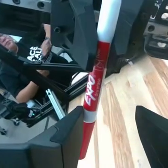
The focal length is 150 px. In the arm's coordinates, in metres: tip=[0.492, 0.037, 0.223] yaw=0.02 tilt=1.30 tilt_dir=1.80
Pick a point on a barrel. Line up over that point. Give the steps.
Barrel: at (95, 74)
Spot straight below the gripper: (109, 110)
Offset right in the image ≈ 0.008 m, after correcting for the viewing angle (in raw pixels, the point is left of the landing spot)
Offset up in the image ≈ 0.008 m
Image right, in the arm's axes = (cos(yaw), sin(yaw)) = (cos(0.02), sin(0.02)) = (1.000, 0.020)
Image up, in the arm's axes = (-sin(yaw), cos(yaw)) = (-0.020, 1.000)
Move = offset right × image right + offset up × image up = 0.008 × (1.000, 0.020) + 0.008 × (-0.020, 1.000) = (0.008, 0.008) m
Goal = tip + move = (0.492, 0.037) + (0.008, 0.008) = (0.500, 0.045) m
Length of the move = √(0.008² + 0.008²) = 0.011 m
Lined up already (within 0.02 m)? 0.011 < 0.02, so yes
